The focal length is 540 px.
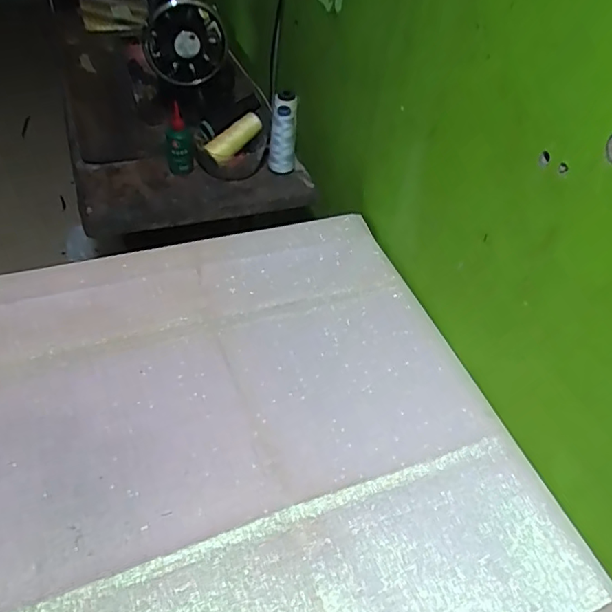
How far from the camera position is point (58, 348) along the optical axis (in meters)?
0.669

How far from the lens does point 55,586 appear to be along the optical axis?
49.3cm

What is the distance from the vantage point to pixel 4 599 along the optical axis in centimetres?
48.1

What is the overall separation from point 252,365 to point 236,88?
599mm

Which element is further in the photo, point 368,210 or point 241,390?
point 368,210

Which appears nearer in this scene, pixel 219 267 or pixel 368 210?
pixel 219 267

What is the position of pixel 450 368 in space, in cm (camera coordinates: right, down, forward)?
(18.6, 8.1, 69.6)

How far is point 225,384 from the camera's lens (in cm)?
65.6

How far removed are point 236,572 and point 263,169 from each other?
27.03 inches

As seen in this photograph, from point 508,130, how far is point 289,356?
0.362 metres

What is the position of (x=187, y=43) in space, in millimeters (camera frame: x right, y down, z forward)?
(-202, -447, 925)

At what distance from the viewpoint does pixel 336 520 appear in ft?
1.802

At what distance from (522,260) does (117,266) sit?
52.7 cm

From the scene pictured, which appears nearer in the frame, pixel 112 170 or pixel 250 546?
pixel 250 546

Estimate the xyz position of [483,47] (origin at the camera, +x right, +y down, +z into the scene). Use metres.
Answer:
(0.189, -0.274, 0.576)

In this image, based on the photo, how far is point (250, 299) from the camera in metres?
0.747

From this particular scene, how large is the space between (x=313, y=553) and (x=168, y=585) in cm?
13.7

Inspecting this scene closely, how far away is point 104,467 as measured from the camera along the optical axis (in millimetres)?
570

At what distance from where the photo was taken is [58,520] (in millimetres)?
534

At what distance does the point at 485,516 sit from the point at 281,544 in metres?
0.216

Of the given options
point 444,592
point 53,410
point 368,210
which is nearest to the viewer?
point 444,592

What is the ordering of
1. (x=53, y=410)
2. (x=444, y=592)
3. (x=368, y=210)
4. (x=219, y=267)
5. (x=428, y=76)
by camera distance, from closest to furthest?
(x=444, y=592) → (x=53, y=410) → (x=428, y=76) → (x=219, y=267) → (x=368, y=210)

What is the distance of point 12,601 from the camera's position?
0.482 metres
